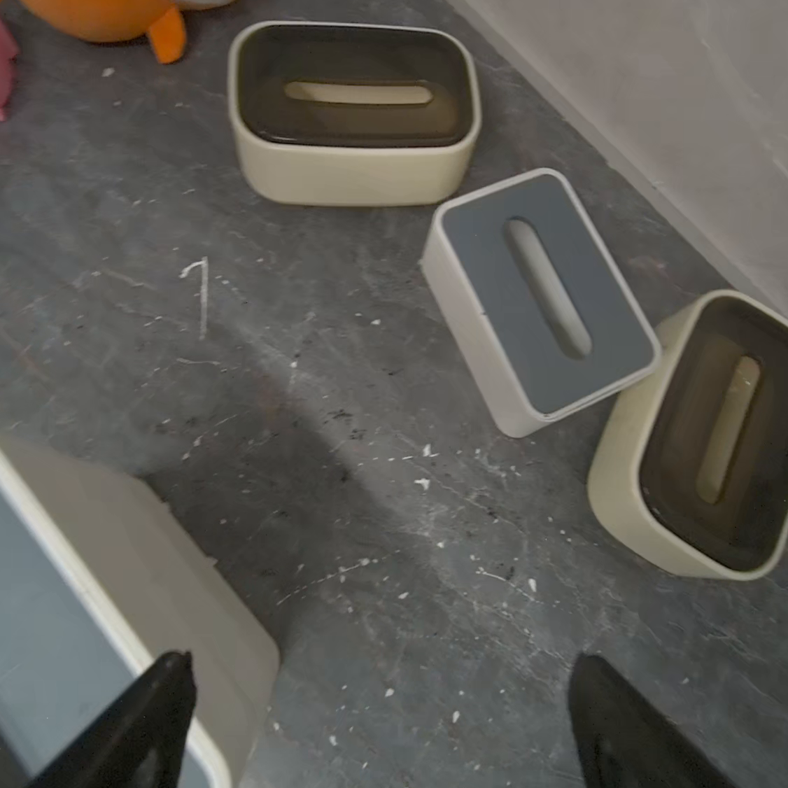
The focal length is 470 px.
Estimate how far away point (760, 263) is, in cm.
46.0
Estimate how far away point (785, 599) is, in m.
0.391
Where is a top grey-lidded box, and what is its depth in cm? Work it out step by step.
Location: (547, 323)
Opposite edges: (483, 188), (587, 404)
Apparent size = √((587 − 483)² + (404 − 188)²) = 240 px
Physical size ≈ 17.9 cm
Distance from the camera = focal length × physical size ÷ apparent size = 470 × 17.9 ÷ 240 = 35.1 cm
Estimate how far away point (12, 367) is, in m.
0.358
